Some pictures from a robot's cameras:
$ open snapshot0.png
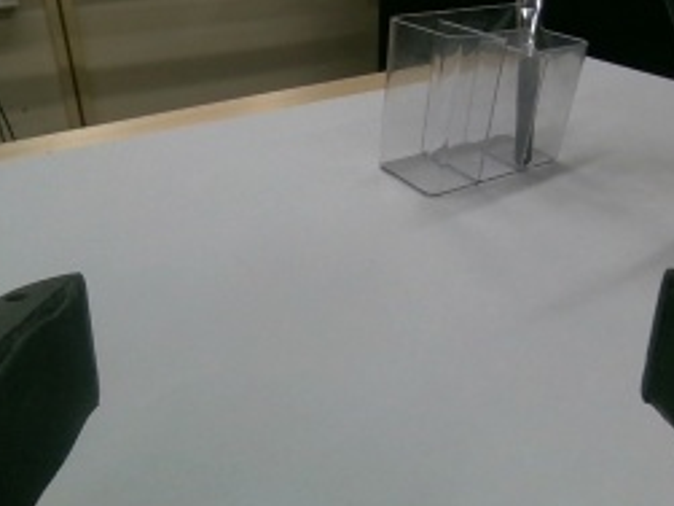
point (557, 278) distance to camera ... 31 centimetres.
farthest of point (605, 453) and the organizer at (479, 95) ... The organizer at (479, 95).
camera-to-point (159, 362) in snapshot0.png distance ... 24 centimetres.
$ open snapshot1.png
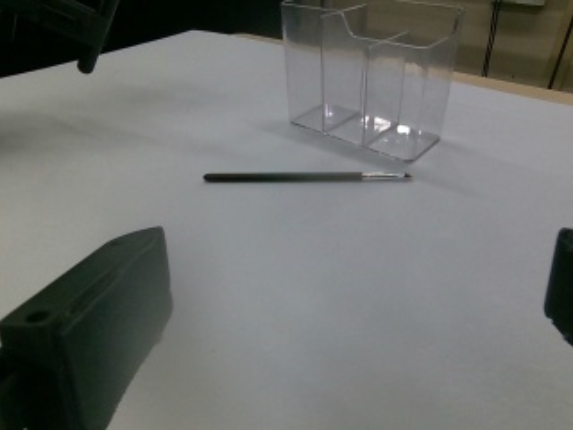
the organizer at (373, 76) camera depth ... 27 centimetres.
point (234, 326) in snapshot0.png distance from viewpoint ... 26 centimetres.
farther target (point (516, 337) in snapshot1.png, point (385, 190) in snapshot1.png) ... Point (385, 190) in snapshot1.png.
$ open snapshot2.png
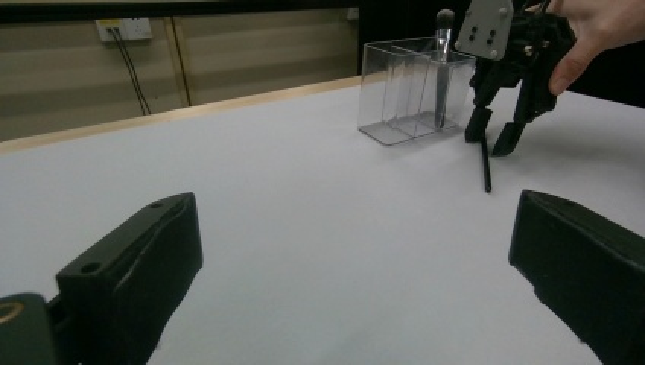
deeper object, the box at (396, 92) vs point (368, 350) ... The box at (396, 92).
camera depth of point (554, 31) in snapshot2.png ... 29 centimetres.
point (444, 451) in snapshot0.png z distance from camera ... 21 centimetres.
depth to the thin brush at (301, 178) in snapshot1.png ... 28 centimetres.
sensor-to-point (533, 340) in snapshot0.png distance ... 27 centimetres.
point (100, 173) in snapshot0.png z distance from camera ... 39 centimetres.
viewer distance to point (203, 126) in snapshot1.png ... 37 centimetres.
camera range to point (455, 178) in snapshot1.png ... 27 centimetres.
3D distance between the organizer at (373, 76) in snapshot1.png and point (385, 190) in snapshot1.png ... 8 centimetres.
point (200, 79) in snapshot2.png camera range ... 146 centimetres.
